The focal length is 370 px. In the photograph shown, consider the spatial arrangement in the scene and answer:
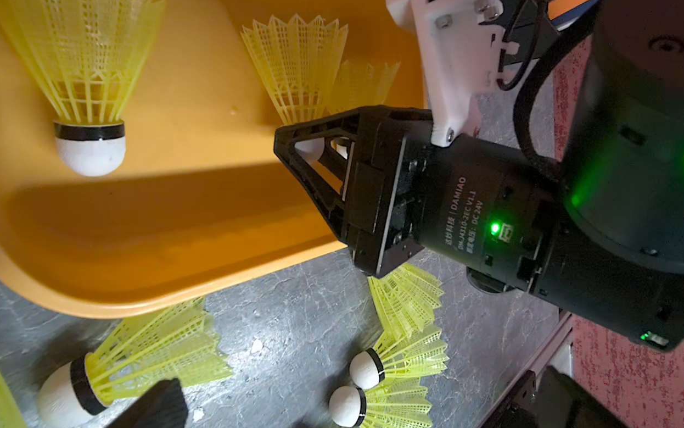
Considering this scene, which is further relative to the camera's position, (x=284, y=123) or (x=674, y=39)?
(x=284, y=123)

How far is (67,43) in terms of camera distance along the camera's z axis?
0.146 metres

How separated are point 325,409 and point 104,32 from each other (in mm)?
282

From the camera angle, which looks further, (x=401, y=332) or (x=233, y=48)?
(x=401, y=332)

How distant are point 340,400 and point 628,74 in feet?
0.937

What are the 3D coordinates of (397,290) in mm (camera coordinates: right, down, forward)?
(47, 58, 307)

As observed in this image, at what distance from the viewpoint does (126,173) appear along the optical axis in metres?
0.201

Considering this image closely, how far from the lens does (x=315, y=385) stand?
30.3 cm

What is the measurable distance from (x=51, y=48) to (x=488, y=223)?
0.609ft

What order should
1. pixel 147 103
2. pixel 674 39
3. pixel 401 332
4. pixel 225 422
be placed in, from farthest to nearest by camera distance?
pixel 401 332 → pixel 225 422 → pixel 147 103 → pixel 674 39

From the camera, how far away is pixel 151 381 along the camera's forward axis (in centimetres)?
18.5

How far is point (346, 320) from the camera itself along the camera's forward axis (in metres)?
0.322

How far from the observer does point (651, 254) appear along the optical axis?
0.103 m

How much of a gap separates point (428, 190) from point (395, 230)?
2.3 cm

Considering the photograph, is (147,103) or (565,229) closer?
(565,229)

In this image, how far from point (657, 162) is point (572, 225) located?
0.055 m

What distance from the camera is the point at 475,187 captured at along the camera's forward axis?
0.507ft

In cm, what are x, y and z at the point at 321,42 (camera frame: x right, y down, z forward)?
(-1.2, -10.0, 22.5)

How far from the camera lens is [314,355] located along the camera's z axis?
11.81 inches

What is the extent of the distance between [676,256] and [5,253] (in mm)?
203

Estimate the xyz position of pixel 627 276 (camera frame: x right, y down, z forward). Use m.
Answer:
(0.099, 0.020, 0.125)

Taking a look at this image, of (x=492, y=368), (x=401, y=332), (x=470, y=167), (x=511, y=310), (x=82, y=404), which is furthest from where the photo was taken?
(x=511, y=310)

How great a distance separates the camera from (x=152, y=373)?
0.184 metres
